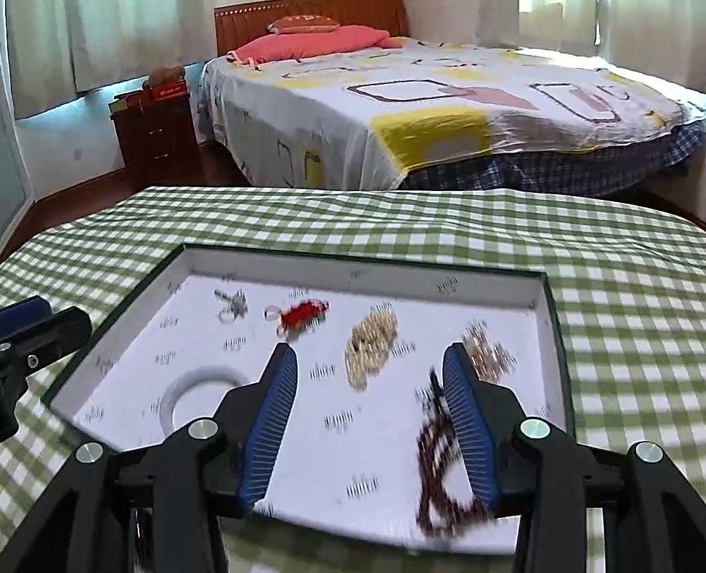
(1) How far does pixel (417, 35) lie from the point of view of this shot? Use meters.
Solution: 2.383 m
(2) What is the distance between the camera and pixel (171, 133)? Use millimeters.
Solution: 1897 mm
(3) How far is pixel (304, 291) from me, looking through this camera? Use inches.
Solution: 13.4 in
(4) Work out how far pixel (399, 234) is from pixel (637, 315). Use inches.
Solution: 9.6 in
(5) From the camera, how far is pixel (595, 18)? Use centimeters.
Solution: 119.8 cm
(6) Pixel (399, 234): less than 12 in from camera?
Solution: No
